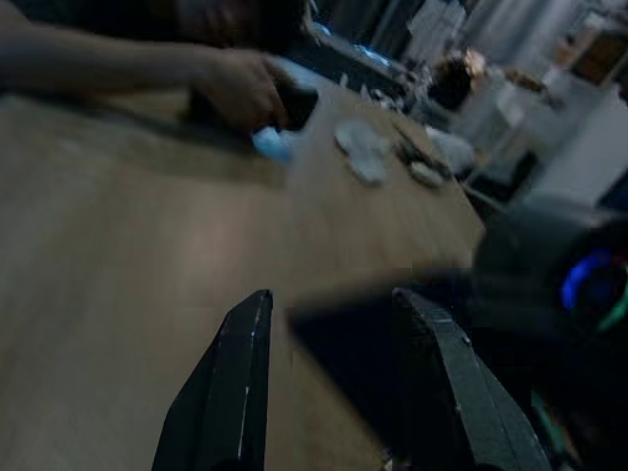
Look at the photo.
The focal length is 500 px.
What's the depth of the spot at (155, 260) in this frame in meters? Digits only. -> 0.403
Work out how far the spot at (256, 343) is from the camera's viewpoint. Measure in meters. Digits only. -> 0.085
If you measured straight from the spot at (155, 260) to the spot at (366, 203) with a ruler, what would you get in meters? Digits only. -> 0.377
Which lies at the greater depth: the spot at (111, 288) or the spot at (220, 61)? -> spot at (220, 61)
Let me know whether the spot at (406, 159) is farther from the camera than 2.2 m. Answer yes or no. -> No
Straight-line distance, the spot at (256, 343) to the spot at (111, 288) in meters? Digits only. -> 0.306
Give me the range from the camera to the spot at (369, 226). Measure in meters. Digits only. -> 0.655
